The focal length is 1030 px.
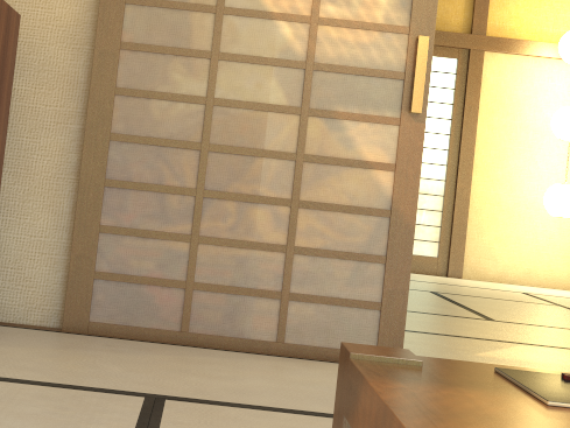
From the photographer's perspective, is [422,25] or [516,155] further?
[516,155]

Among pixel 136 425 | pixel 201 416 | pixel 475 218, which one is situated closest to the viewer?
pixel 136 425

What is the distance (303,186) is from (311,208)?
0.09 m

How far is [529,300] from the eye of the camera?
8374 millimetres

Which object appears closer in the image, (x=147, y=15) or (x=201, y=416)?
(x=201, y=416)

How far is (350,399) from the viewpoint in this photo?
5.94ft

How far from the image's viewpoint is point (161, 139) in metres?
4.00

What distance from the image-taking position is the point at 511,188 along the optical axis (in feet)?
33.6

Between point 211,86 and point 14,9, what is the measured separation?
2.65 feet

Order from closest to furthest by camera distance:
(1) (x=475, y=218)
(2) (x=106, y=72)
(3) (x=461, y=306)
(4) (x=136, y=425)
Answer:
1. (4) (x=136, y=425)
2. (2) (x=106, y=72)
3. (3) (x=461, y=306)
4. (1) (x=475, y=218)

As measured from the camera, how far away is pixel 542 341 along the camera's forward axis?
5596mm

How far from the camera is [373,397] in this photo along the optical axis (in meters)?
1.59

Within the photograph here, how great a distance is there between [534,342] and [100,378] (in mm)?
2987

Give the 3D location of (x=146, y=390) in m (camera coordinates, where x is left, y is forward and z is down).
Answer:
(0.41, 3.06, 0.52)

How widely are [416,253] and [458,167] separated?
36.6 inches

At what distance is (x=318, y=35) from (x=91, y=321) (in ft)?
4.67

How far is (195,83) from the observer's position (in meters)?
4.01

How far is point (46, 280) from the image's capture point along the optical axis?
4.09 metres

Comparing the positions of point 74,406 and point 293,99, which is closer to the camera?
point 74,406

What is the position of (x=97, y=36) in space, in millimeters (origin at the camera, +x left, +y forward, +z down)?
(733, 3968, -692)

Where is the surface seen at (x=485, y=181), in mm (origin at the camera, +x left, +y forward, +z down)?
(-1940, 10210, -324)

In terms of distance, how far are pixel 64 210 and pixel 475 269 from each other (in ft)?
22.1

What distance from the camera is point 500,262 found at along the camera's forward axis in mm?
10242
